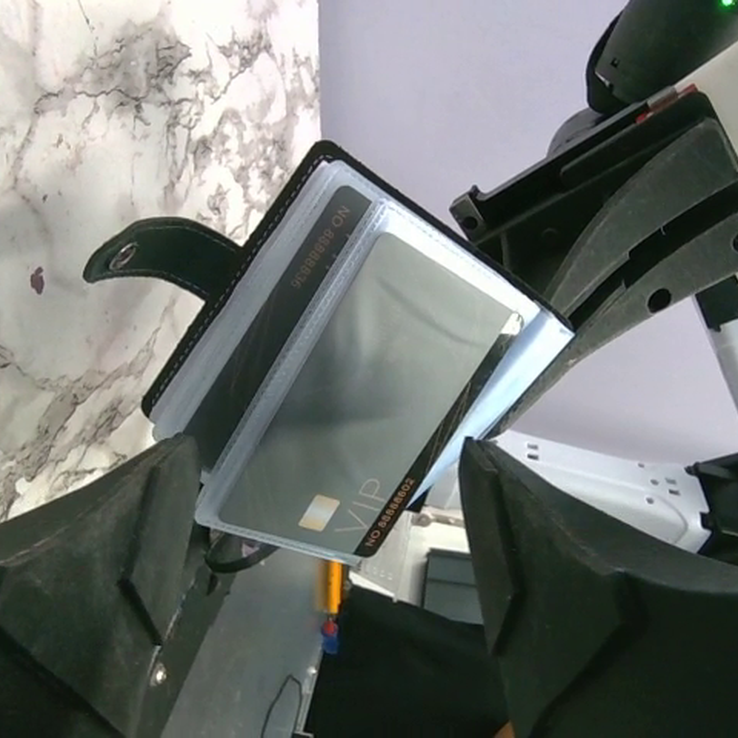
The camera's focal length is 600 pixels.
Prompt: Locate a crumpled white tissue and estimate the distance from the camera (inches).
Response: not in frame

